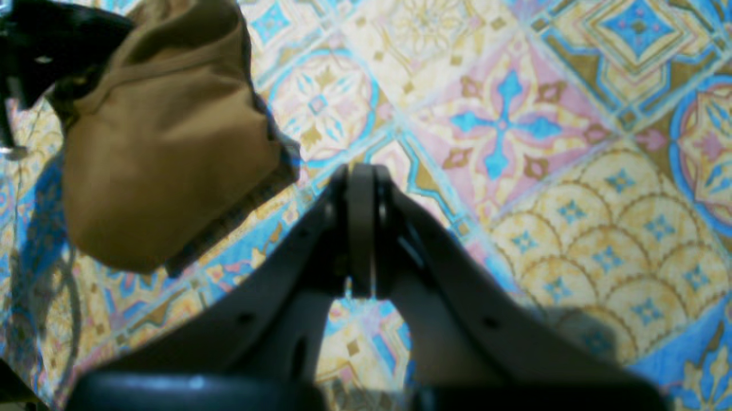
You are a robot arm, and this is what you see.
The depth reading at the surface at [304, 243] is 0.080m.
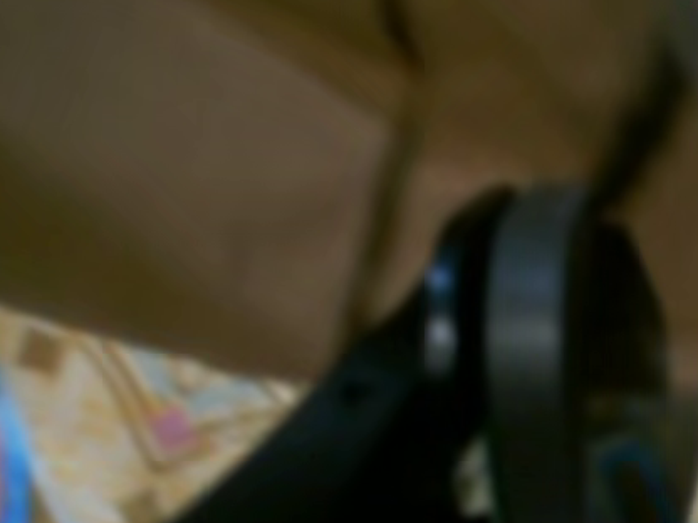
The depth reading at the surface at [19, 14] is 0.155m.
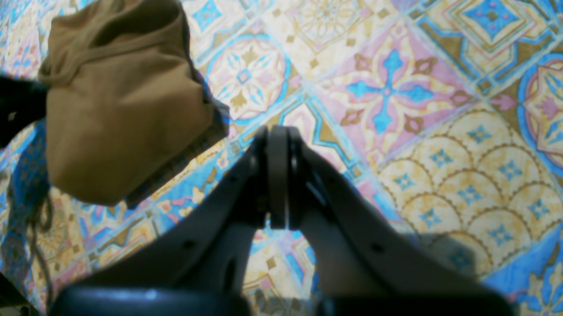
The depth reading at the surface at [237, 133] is 0.212m.
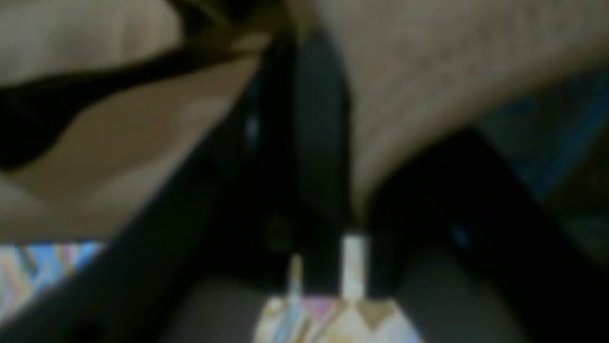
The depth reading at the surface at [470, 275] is 0.069m.
